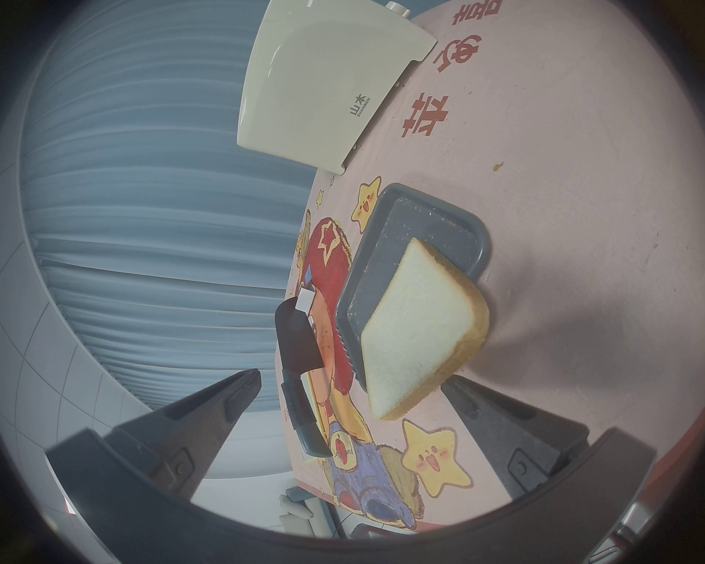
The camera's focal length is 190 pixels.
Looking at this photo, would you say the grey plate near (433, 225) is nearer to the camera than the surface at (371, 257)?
yes
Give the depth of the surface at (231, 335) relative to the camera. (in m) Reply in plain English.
Close to 1.321 m.
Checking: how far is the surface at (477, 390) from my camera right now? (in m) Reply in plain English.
Roughly 0.067 m from the viewpoint.
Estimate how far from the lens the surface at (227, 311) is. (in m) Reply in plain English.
That's 1.152 m.
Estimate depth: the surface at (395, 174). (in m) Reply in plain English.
It's 0.156 m away.
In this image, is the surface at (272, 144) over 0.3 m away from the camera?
no
